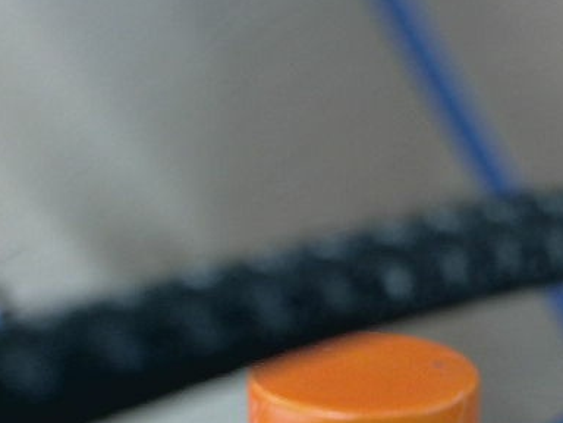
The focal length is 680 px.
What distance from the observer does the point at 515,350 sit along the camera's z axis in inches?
8.14

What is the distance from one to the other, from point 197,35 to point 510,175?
0.333ft

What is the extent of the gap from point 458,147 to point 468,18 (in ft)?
0.123

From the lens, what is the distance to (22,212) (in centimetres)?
20.6

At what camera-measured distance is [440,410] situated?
0.115 meters

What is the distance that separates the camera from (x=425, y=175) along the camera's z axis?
0.203 meters

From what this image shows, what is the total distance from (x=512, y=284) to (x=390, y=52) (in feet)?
0.257

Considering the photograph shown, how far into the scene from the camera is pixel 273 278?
0.645 ft

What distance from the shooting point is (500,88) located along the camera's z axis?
201mm

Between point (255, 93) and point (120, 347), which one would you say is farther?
point (255, 93)

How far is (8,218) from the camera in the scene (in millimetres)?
207

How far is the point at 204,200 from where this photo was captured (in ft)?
0.671

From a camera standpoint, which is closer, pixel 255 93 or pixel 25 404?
pixel 25 404

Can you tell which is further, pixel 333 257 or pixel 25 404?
pixel 333 257

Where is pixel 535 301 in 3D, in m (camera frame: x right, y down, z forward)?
(0.078, 0.028, 0.205)

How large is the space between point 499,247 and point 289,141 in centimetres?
7.0

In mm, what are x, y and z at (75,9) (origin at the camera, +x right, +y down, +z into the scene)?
(-59, -58, 200)

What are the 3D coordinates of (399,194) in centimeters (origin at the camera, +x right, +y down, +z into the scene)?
(3.5, -0.5, 20.3)

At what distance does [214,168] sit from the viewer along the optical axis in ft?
0.670

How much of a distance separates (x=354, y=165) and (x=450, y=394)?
3.79 inches
